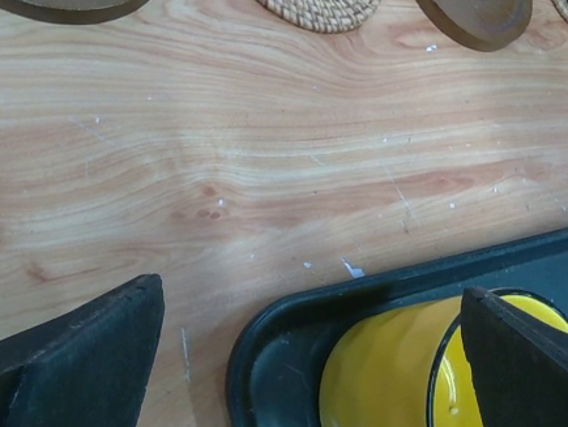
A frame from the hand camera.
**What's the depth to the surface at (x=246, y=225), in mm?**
240 millimeters

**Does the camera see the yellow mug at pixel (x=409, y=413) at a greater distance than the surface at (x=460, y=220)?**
No

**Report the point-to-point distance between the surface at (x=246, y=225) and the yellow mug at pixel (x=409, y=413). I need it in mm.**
113 millimeters

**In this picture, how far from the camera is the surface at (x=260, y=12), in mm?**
273 millimeters

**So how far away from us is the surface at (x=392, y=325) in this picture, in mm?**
202 millimeters

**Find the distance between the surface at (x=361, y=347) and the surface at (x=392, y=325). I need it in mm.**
18 millimeters

